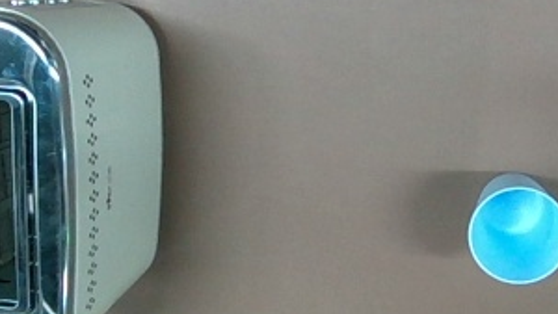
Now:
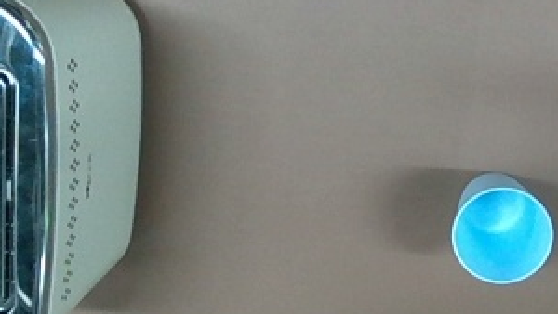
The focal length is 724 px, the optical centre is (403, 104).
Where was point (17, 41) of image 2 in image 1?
[33, 59]
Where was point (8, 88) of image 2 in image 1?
[26, 104]
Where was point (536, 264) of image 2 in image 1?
[555, 264]
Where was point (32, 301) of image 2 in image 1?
[56, 311]
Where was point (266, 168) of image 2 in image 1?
[285, 175]
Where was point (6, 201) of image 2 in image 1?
[28, 214]
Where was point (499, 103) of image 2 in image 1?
[513, 103]
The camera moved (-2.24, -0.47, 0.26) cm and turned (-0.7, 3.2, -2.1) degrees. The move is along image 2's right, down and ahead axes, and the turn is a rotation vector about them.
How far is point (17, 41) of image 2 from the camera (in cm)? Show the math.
Same point in image 1: (33, 59)
Lens distortion: small
Without the rotation = (33, 59) rotated by (0.7, -3.2, 2.1) degrees = (-18, 34)
Disparity in x = -18 - 17 = -35 px
Pixels from centre = -18 - 403 = -421 px
Depth = (focal length * move right - pixels from centre * move ahead) / disparity = (724 * (-2.24) - (-421) * 0.26) / (-35) = (-1621.76 - (-109.46)) / (-35) = -1512.3 / (-35) = 43.2 cm
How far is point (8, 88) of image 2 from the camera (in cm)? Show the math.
Same point in image 1: (26, 104)
Lens distortion: small
Without the rotation = (26, 104) rotated by (0.7, -3.2, 2.1) degrees = (-27, 80)
Disparity in x = -27 - 8 = -35 px
Pixels from centre = -27 - 403 = -430 px
Depth = (focal length * move right - pixels from centre * move ahead) / disparity = (724 * (-2.24) - (-430) * 0.26) / (-35) = (-1621.76 - (-111.8)) / (-35) = -1509.96 / (-35) = 43.1 cm
